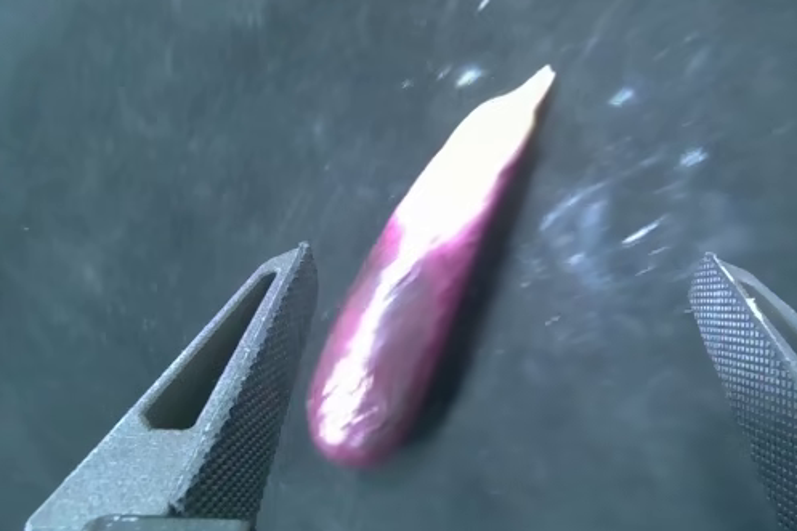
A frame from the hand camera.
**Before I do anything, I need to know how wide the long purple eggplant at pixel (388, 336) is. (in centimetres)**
3.6 centimetres.

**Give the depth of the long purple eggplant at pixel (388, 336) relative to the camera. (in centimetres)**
19.0 centimetres.

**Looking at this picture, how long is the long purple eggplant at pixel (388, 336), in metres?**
0.152 metres.

